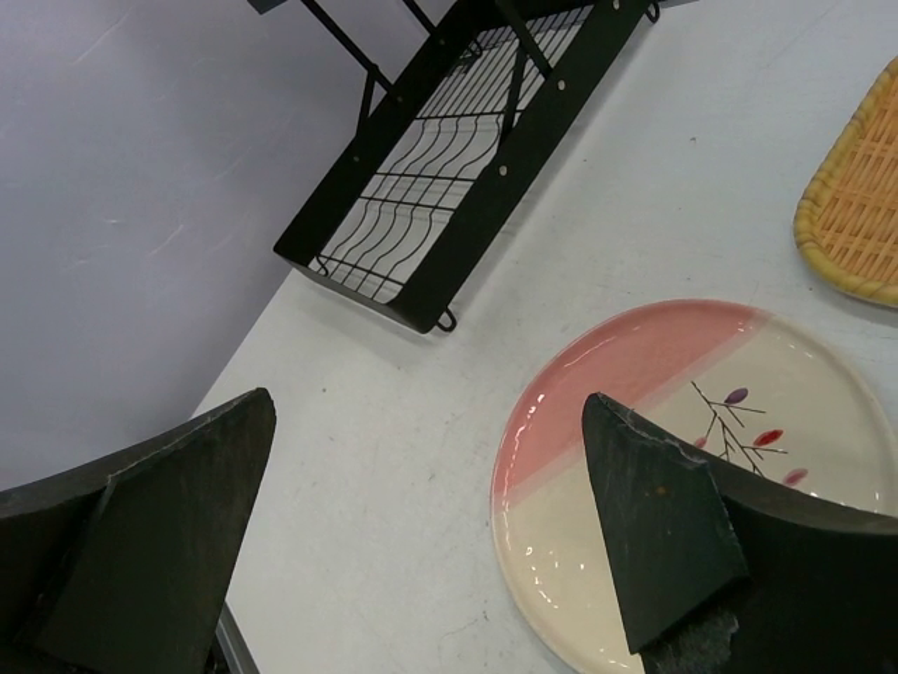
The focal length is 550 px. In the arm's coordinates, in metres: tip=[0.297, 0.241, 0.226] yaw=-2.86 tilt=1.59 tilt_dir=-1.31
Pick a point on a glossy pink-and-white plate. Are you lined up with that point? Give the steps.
Glossy pink-and-white plate: pixel (727, 375)
Going straight down, the gripper lands at: (687, 595)
Gap right in the picture ≈ 0.058 m
Gap up in the picture ≈ 0.096 m
Picture right, in the arm's axes = (cos(yaw), sin(yaw)) = (cos(-2.86), sin(-2.86)) = (-0.961, -0.278)
Picture up, in the arm's axes = (-sin(yaw), cos(yaw)) = (0.278, -0.961)
Move = gap right × picture right + gap up × picture up = 0.058 × (-0.961, -0.278) + 0.096 × (0.278, -0.961) = (-0.029, -0.108) m
Target = tip + move = (0.297, 0.241) + (-0.029, -0.108) = (0.268, 0.133) m
Length of the move = √((-0.029)² + (-0.108)²) = 0.112 m
Lined up (within 0.02 m)? 0.112 ≥ 0.02, so no
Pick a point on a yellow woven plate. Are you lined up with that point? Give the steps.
Yellow woven plate: pixel (846, 218)
Going straight down, the gripper lands at: (687, 595)
Gap right in the picture ≈ 0.145 m
Gap up in the picture ≈ 0.165 m
Picture right, in the arm's axes = (cos(yaw), sin(yaw)) = (cos(-2.86), sin(-2.86)) = (-0.961, -0.278)
Picture up, in the arm's axes = (-sin(yaw), cos(yaw)) = (0.278, -0.961)
Move = gap right × picture right + gap up × picture up = 0.145 × (-0.961, -0.278) + 0.165 × (0.278, -0.961) = (-0.093, -0.199) m
Target = tip + move = (0.297, 0.241) + (-0.093, -0.199) = (0.204, 0.042) m
Length of the move = √((-0.093)² + (-0.199)²) = 0.220 m
Lined up (within 0.02 m)? 0.220 ≥ 0.02, so no
